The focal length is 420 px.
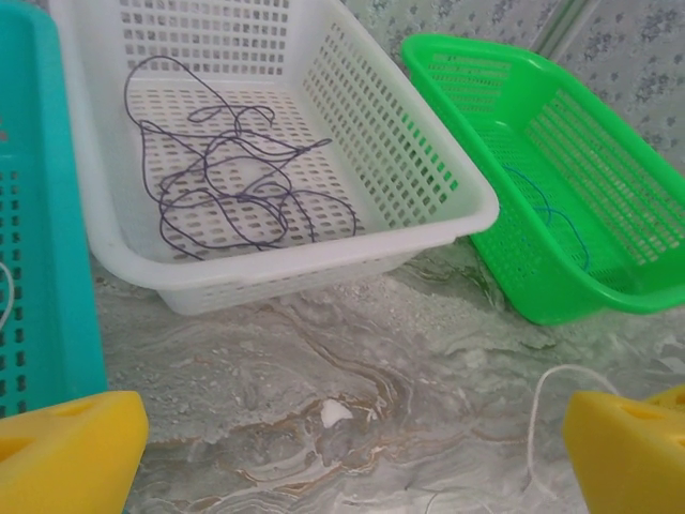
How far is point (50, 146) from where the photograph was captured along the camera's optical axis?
207 mm

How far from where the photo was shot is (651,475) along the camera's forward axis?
0.226 ft

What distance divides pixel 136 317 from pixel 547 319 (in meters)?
0.33

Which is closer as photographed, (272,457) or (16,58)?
(272,457)

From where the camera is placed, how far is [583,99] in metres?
0.53

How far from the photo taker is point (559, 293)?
0.33m

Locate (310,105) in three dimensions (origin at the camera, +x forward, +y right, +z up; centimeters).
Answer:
(47.3, -4.2, 17.2)

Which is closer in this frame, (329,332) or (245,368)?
(245,368)

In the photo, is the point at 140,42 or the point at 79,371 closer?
the point at 79,371

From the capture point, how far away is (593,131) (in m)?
0.52

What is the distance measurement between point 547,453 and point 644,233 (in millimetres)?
299

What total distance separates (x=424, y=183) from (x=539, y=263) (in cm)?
11.4

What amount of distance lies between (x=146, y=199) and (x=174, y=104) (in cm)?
13.6

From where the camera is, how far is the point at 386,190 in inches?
15.40

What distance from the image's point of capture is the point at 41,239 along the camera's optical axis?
0.28 meters

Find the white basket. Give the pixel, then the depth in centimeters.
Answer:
[428, 171], 34.9 centimeters

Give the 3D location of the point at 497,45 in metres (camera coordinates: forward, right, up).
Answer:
(0.532, 0.191, 0.271)

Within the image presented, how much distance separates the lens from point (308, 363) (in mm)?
301
